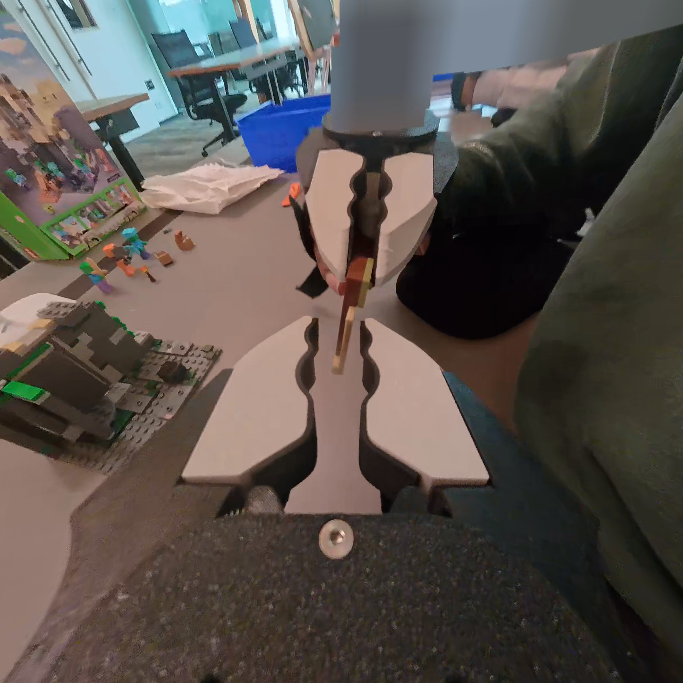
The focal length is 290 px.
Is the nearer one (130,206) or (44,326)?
(44,326)

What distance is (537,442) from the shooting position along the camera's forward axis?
172 mm

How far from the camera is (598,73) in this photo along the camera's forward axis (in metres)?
0.24

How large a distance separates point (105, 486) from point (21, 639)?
8.46 inches

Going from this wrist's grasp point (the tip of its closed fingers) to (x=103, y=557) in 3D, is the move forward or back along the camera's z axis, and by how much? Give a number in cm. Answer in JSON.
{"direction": "back", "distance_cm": 9.4}

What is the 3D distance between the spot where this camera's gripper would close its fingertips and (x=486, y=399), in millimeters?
148

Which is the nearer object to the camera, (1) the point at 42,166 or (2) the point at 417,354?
(2) the point at 417,354

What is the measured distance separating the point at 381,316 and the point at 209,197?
1.327ft

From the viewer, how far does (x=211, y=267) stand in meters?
0.40

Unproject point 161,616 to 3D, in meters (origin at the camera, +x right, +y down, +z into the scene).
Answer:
(-0.025, 0.039, 0.040)

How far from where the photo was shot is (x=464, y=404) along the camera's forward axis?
82mm

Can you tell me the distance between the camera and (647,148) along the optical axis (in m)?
0.16

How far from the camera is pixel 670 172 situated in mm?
146

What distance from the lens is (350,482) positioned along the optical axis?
0.20 metres

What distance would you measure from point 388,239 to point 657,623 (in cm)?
19.3

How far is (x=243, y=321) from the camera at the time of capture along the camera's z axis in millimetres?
318

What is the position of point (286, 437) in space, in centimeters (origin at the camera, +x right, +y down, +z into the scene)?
(-1.4, 2.4, 7.1)

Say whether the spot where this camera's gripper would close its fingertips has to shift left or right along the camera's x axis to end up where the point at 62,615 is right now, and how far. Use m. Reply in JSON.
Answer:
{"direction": "left", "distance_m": 0.041}

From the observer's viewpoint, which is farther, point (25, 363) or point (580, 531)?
point (25, 363)

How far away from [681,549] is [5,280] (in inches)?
29.96

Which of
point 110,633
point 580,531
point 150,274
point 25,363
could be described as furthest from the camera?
point 150,274

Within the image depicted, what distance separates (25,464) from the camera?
23.5cm

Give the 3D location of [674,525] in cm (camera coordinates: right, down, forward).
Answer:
(12.6, 7.0, 10.8)

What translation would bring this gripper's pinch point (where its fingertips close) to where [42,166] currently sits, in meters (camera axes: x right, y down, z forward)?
(-0.443, -0.251, 0.282)

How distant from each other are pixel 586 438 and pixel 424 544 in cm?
16.4

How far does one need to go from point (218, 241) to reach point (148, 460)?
45.3 centimetres

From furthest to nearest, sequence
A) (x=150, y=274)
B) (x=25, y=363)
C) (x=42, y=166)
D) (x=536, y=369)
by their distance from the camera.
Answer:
(x=42, y=166) > (x=150, y=274) > (x=25, y=363) > (x=536, y=369)
